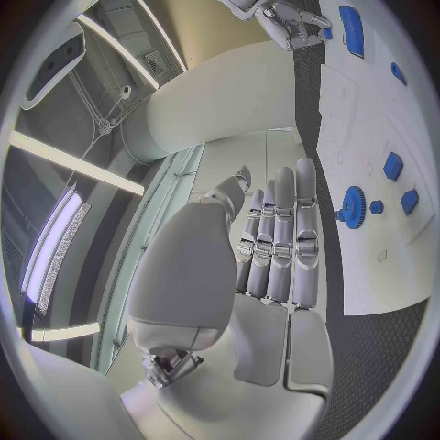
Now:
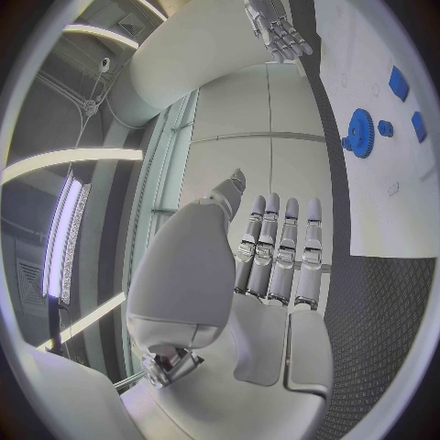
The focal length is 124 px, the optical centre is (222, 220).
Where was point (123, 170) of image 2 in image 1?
[121, 199]
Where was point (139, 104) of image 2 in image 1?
[149, 141]
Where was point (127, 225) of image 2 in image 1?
[115, 255]
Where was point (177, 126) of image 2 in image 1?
[180, 172]
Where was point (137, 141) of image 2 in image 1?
[140, 176]
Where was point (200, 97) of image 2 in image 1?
[205, 152]
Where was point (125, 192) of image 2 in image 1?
[119, 221]
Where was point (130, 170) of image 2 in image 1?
[128, 203]
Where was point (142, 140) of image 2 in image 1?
[145, 177]
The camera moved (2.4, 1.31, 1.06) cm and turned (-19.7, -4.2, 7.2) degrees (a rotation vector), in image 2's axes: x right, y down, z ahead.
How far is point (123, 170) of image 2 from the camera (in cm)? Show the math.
Same point in image 1: (121, 199)
Lens distortion: too large to triangulate
Depth ≈ 147.6 cm
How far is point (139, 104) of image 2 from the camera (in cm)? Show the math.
Same point in image 1: (149, 141)
Lens distortion: too large to triangulate
Depth ≈ 109.2 cm
